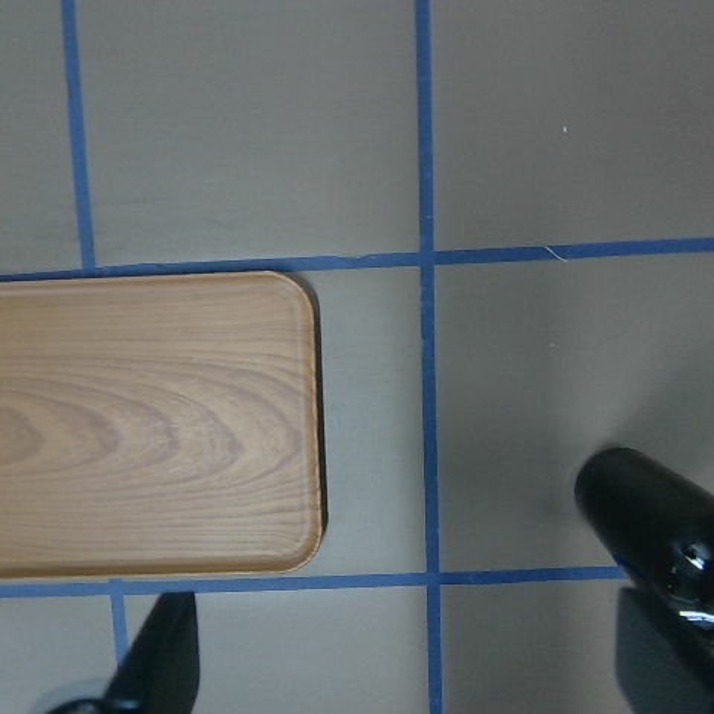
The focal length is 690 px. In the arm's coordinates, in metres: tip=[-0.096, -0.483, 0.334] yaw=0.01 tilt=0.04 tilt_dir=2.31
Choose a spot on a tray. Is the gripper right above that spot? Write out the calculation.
Tray: at (112, 424)
Where the gripper would land: (382, 398)
Gap right in the image ≈ -0.201 m
Gap up in the image ≈ -0.017 m
Image right, in the arm's axes = (cos(yaw), sin(yaw)) = (cos(0.01), sin(0.01)) = (1.000, 0.010)
Image up, in the arm's axes = (-sin(yaw), cos(yaw)) = (-0.010, 1.000)
Move = gap right × image right + gap up × image up = -0.201 × (1.000, 0.010) + (-0.017) × (-0.010, 1.000) = (-0.201, -0.019) m
Target = tip + move = (-0.096, -0.483) + (-0.201, -0.019) = (-0.297, -0.502) m
Length of the move = √((-0.201)² + (-0.019)²) = 0.202 m
Lined up (within 0.02 m)? 0.202 ≥ 0.02, so no
